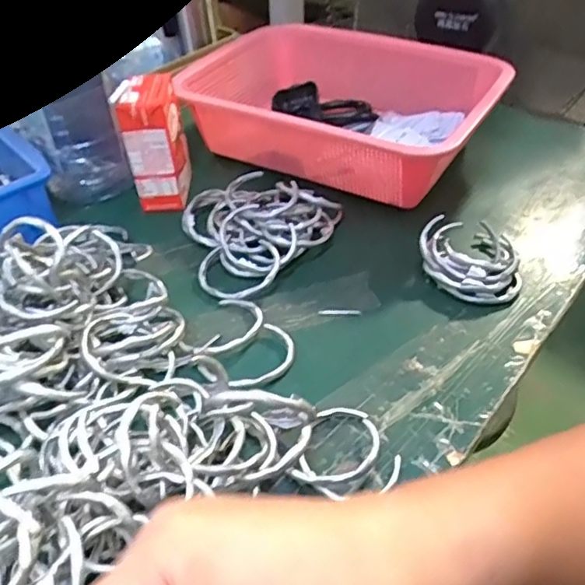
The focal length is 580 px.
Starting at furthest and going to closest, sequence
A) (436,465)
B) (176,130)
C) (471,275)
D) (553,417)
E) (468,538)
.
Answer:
(553,417) → (176,130) → (471,275) → (436,465) → (468,538)

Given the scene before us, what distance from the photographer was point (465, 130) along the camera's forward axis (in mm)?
470

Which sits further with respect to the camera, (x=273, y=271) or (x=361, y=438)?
(x=273, y=271)

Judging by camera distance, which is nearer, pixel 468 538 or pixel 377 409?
pixel 468 538

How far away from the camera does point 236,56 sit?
0.642 meters

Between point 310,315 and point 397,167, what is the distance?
0.153m

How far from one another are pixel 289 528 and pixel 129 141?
0.426 metres

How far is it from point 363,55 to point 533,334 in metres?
0.386

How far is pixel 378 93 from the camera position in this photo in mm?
666

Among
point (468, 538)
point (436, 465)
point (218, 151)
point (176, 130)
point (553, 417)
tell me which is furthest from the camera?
point (553, 417)

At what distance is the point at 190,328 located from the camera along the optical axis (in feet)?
1.432

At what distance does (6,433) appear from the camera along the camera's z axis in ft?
1.206

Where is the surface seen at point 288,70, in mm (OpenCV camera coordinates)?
(-4, -262, 689)

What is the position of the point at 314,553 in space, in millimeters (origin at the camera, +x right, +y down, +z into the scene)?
(6, 67, 149)

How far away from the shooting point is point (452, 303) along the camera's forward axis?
0.450 m

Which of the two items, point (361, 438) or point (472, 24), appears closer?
point (361, 438)

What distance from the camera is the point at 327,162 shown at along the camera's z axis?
0.537 meters

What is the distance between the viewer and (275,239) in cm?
48.0

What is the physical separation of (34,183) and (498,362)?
0.390 metres

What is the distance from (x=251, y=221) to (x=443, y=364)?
0.199 m

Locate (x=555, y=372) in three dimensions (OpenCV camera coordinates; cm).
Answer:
(54.9, 16.7, 122.2)

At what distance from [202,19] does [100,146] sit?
0.790 ft

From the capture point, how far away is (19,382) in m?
0.340
